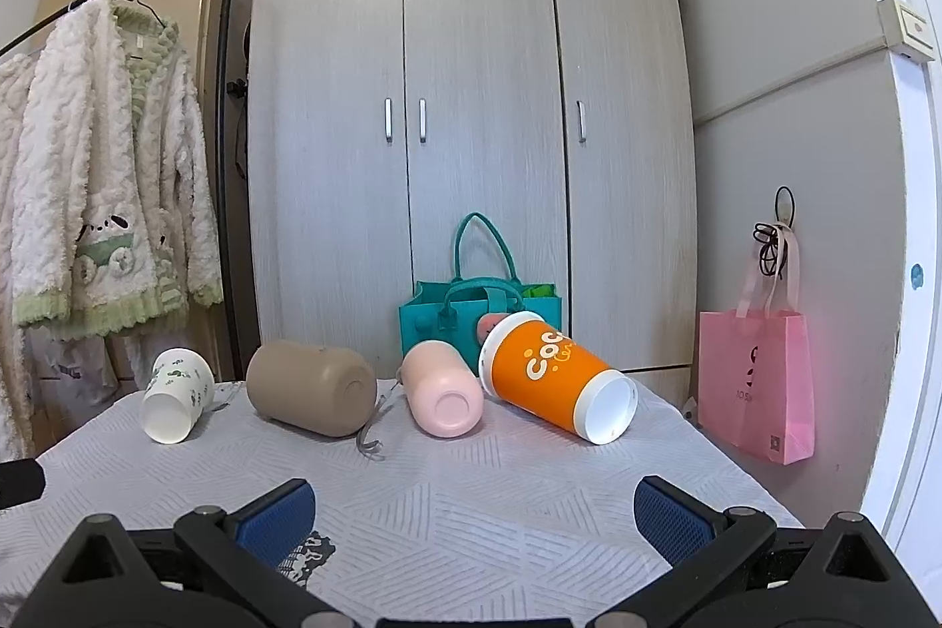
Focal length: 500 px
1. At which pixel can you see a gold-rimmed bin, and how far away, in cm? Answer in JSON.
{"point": null, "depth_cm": null}
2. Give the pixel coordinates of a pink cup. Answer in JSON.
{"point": [443, 397]}
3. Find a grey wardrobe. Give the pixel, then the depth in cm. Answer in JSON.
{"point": [474, 142], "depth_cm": 98.2}
